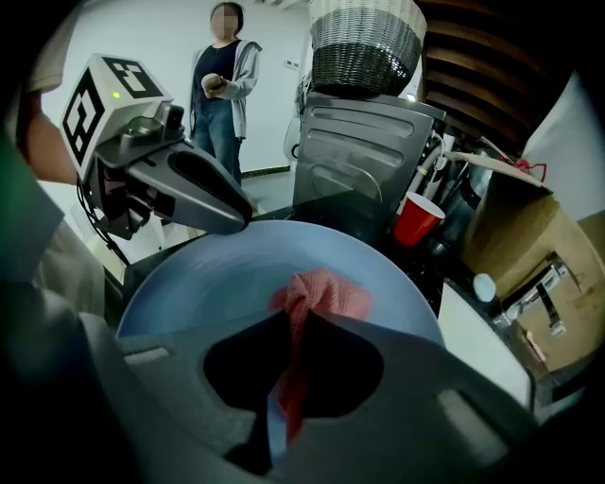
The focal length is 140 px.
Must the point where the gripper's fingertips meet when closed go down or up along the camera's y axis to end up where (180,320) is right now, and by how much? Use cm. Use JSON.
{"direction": "down", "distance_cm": 1.9}

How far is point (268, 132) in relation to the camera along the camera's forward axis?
159.1cm

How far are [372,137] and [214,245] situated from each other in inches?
20.59

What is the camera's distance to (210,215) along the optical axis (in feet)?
0.34

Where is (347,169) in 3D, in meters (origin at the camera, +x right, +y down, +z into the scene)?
(0.183, -0.259, 0.492)

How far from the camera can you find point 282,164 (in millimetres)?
2012

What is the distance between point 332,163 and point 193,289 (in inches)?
23.35

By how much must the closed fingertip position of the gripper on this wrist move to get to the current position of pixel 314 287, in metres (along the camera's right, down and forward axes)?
(0.020, -0.013, 0.006)

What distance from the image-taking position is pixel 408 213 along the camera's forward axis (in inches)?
7.91

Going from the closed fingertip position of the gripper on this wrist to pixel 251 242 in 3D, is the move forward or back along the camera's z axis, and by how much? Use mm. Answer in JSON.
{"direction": "forward", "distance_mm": 43}

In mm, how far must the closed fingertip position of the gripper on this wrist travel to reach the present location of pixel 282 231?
82

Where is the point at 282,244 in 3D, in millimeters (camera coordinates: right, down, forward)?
(-19, 6, 160)

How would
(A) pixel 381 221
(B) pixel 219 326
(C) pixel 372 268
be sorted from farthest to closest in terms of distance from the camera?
1. (A) pixel 381 221
2. (C) pixel 372 268
3. (B) pixel 219 326

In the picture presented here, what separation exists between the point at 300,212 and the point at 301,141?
0.54 m

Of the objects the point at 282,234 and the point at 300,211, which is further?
the point at 300,211

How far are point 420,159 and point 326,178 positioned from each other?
1.172ft

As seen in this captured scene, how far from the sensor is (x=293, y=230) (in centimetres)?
16.1

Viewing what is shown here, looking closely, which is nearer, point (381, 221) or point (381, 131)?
point (381, 221)

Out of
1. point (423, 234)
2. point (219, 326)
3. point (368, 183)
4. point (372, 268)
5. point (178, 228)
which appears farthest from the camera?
point (178, 228)

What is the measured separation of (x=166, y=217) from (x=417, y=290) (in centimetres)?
22.9

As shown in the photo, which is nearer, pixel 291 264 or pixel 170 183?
pixel 170 183

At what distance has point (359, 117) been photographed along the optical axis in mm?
370

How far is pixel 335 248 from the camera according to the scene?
0.16 metres

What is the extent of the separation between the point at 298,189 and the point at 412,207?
2.047ft

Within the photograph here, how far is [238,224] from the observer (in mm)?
121

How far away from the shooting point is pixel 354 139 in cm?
42.1

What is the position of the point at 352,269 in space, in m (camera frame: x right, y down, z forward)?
(0.059, 0.035, 0.151)
